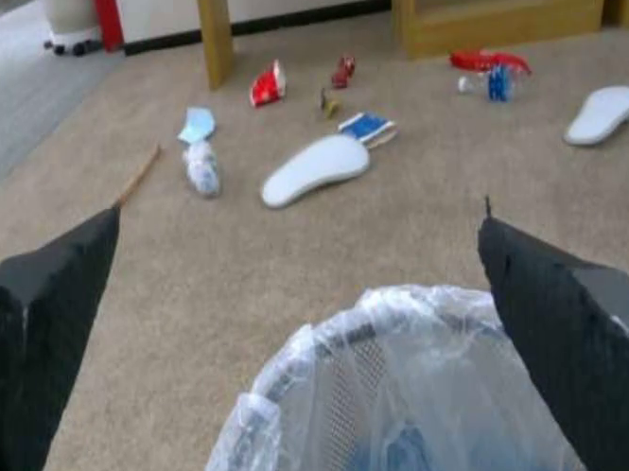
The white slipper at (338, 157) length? 236 mm end to end.
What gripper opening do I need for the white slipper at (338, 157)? I'd put it at 83 mm.
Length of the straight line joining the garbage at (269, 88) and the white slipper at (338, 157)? Roughly 470 mm.
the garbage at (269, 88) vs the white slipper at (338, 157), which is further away The more distant is the garbage.
